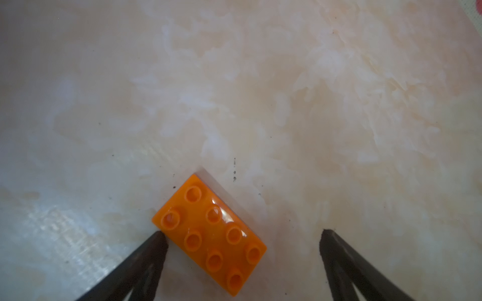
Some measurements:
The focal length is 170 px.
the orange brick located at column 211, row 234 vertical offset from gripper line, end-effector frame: Up 6 mm
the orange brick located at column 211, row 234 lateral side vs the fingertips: Left
